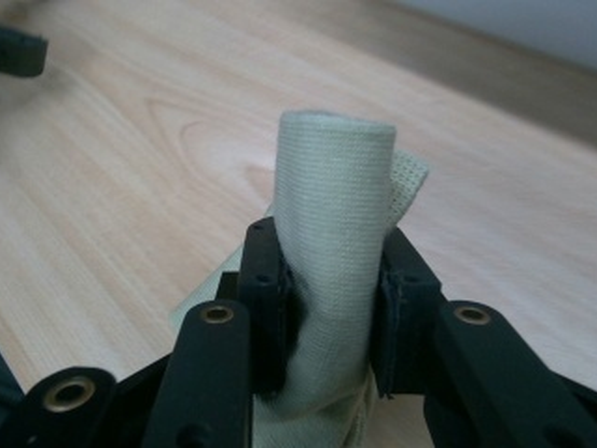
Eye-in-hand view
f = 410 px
pixel (221, 107) z-depth - 18.2 cm.
lens-to-pixel (75, 269) distance - 17.5 cm.
cloth position in the image - (336, 243)
